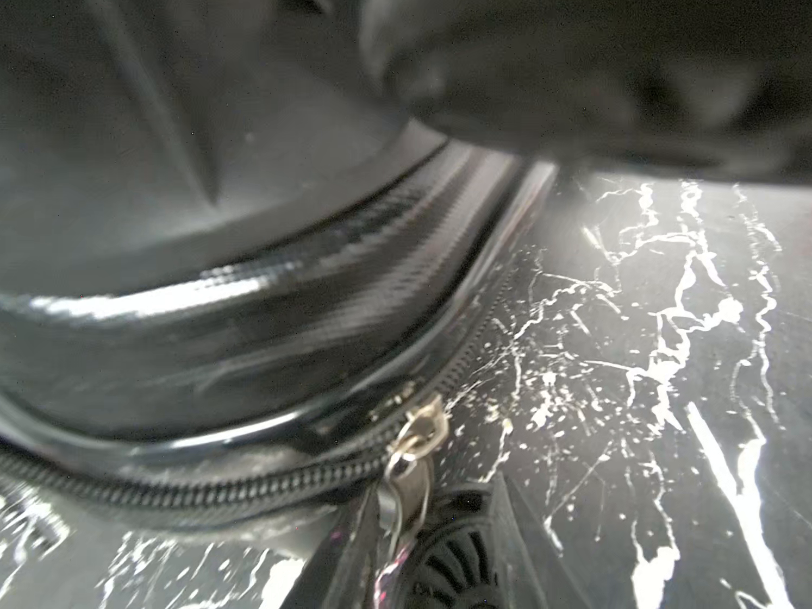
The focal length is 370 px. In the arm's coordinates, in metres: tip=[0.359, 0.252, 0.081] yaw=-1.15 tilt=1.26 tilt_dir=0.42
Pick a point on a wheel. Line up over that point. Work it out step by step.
Wheel: at (455, 566)
Spot straight below the gripper: (438, 558)
Error right in the image ≈ 0.003 m
Error up in the image ≈ -0.019 m
Image right, in the arm's axes = (cos(yaw), sin(yaw)) = (cos(-1.15), sin(-1.15)) = (0.408, -0.913)
Image up, in the arm's axes = (-sin(yaw), cos(yaw)) = (0.913, 0.408)
Move = error right × image right + error up × image up = 0.003 × (0.408, -0.913) + (-0.019) × (0.913, 0.408) = (-0.016, -0.010) m
Goal = tip + move = (0.359, 0.252) + (-0.016, -0.010) = (0.343, 0.242) m
Length of the move = √((-0.016)² + (-0.010)²) = 0.019 m
Lined up before the move (within 0.02 m)? 0.019 < 0.02, so yes
